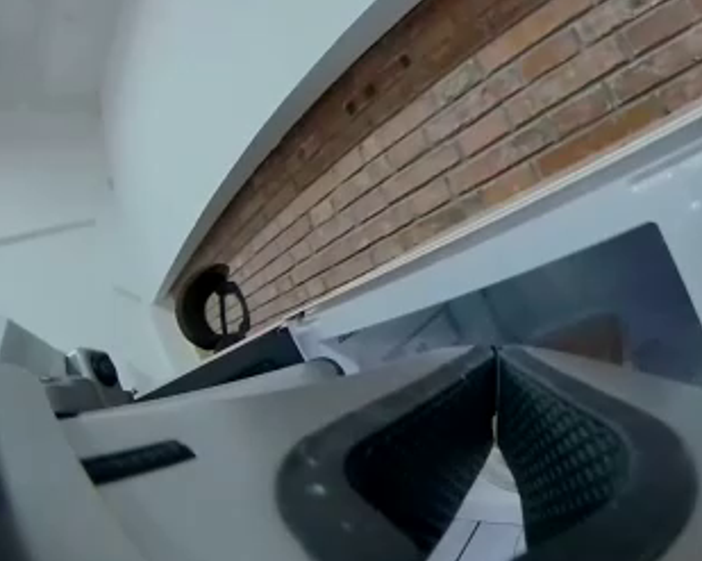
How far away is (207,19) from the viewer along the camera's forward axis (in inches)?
33.62

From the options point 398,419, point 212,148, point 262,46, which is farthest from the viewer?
point 212,148

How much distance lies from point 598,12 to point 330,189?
776mm

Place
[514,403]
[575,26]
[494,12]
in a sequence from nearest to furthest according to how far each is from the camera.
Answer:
[514,403] → [575,26] → [494,12]

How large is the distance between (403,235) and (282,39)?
52.2 cm

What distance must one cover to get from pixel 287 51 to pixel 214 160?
494 mm

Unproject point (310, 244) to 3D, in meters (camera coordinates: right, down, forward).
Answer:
(-0.127, -0.109, 1.117)

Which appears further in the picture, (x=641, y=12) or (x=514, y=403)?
(x=641, y=12)

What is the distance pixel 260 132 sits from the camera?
0.872 m

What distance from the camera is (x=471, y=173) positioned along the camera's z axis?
62.2cm

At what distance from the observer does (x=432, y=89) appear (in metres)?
0.613

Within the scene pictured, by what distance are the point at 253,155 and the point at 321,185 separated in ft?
0.734

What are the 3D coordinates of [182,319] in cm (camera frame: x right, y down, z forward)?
(-32.4, 8.2, 70.9)

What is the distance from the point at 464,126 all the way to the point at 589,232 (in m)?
0.555

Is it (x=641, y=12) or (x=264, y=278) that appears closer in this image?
(x=641, y=12)

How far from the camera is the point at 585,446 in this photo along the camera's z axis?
66mm

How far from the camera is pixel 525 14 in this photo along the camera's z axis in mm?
417

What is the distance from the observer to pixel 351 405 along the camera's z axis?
8.6cm

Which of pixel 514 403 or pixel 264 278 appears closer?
pixel 514 403

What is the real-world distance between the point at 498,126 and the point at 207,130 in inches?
34.66

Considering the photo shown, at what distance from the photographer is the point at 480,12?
1.555ft

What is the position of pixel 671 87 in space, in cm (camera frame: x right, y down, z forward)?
(45.9, -27.2, 29.8)

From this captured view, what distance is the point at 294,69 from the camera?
676mm
